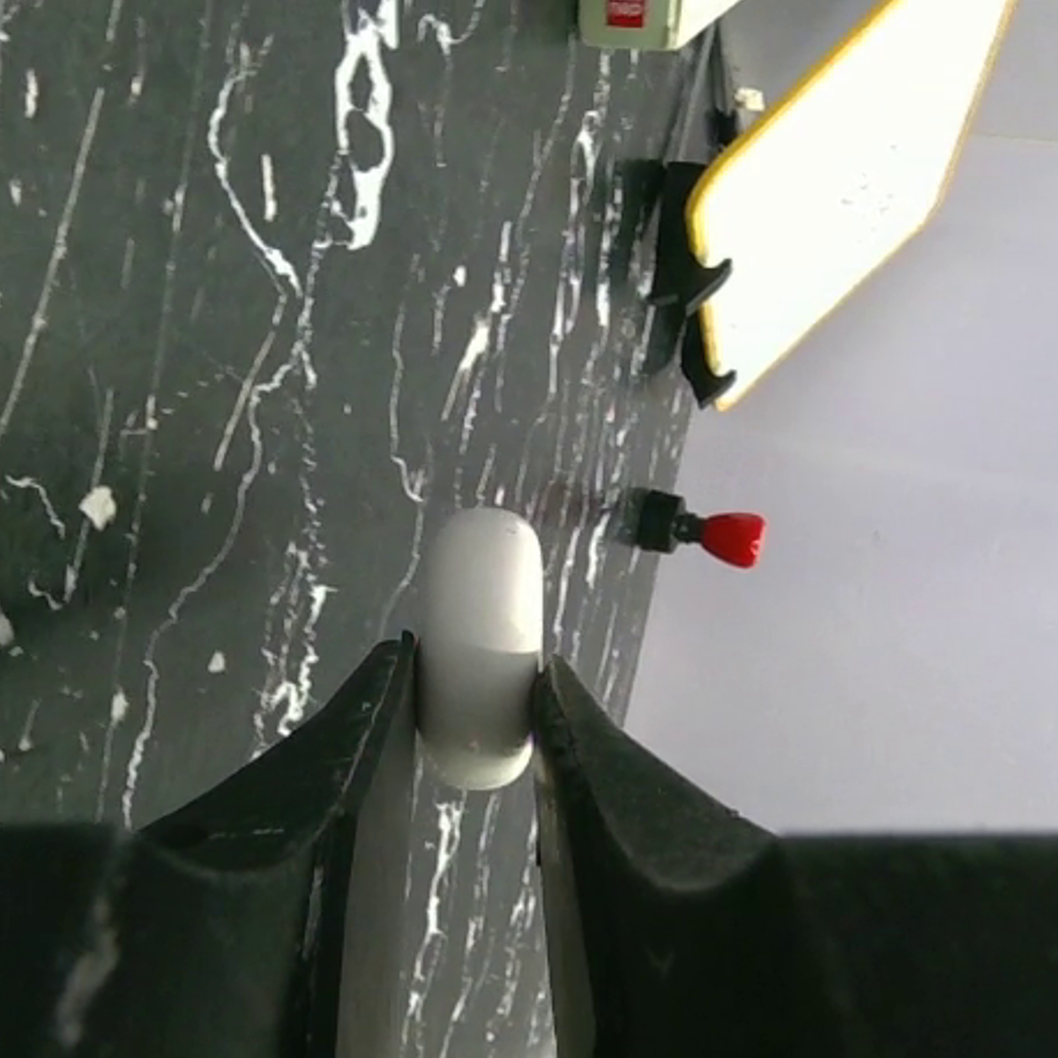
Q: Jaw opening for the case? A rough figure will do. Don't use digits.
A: nineteen millimetres
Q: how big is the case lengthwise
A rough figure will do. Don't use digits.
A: forty-four millimetres
